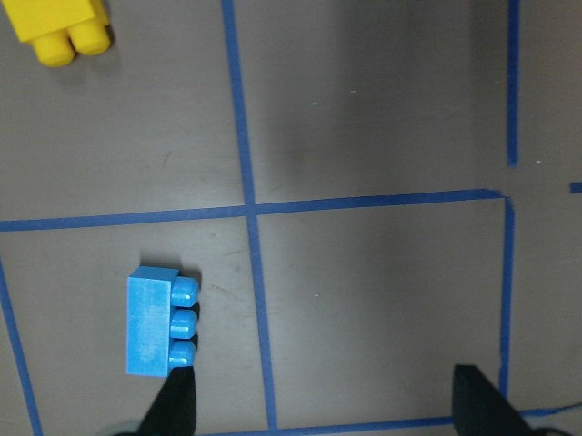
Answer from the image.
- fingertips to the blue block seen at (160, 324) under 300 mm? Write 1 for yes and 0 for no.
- 1
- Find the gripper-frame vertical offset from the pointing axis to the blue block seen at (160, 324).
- down 57 mm
